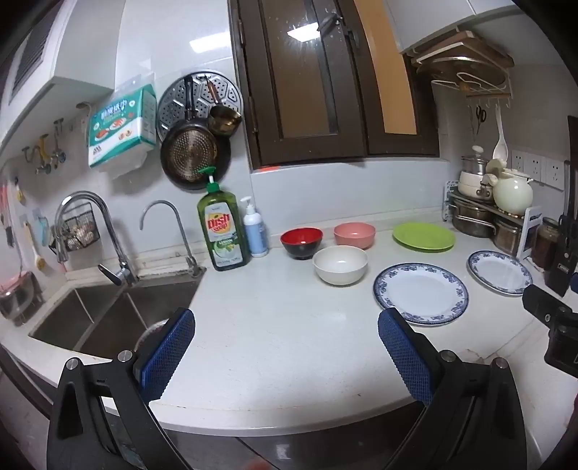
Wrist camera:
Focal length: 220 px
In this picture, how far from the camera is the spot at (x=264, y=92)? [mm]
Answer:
approximately 591 mm
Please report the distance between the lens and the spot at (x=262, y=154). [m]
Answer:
approximately 0.685 m
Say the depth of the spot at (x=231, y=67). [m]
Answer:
approximately 0.500 m
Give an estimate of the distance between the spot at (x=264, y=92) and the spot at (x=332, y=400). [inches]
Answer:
approximately 31.3 in
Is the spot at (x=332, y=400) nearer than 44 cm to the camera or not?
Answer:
yes
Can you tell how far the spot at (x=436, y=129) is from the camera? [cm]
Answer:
approximately 66.6 cm
